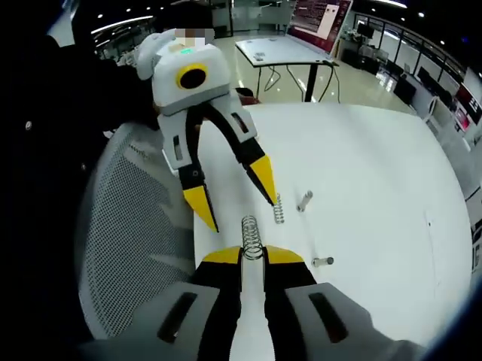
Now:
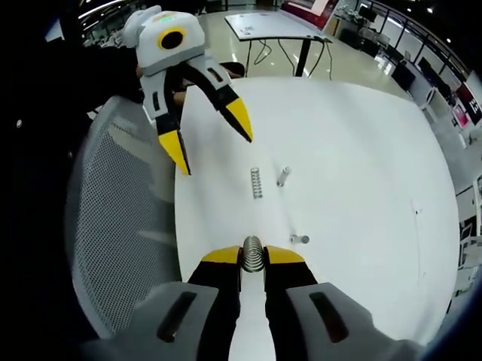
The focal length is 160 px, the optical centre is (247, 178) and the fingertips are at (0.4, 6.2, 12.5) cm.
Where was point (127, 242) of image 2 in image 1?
[143, 265]
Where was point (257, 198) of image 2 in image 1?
[279, 223]
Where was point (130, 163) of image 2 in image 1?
[147, 186]
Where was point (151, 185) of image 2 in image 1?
[169, 209]
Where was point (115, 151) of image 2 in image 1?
[132, 173]
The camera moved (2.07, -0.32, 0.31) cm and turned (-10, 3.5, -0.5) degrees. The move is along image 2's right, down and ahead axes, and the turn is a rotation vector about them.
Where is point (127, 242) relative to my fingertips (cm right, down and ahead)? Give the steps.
Match in image 1: (143, 265)
Lens distortion: too large to triangulate
Depth by eye ≈ 18.5 cm
Right of the camera ≈ -19.0 cm
Down from the camera ≈ 10.1 cm
From the fingertips = (right, down, depth) - fingertips = (-19.0, 10.1, 18.5) - (0.4, 6.2, 12.5) = (-19.4, 3.9, 6.0) cm
Between the fingers? no
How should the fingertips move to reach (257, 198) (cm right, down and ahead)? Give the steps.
Match in image 1: (279, 223)
Lens distortion: too large to triangulate
Depth by eye ≈ 27.2 cm
Right of the camera = (x - centre x) · depth / focal length = (257 - 247) · 27.2 / 160 = 1.7 cm
Down from the camera = (y - centre y) · depth / focal length = (198 - 178) · 27.2 / 160 = 3.4 cm
From the fingertips = (right, down, depth) - fingertips = (1.7, 3.4, 27.2) - (0.4, 6.2, 12.5) = (1.3, -2.8, 14.7) cm
Between the fingers? no
